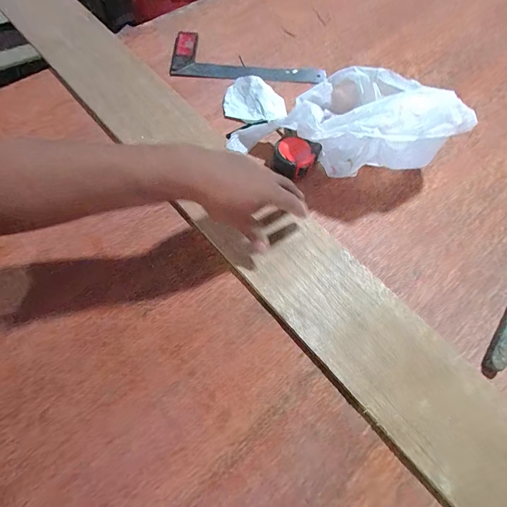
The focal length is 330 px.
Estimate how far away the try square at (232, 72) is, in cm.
65.9
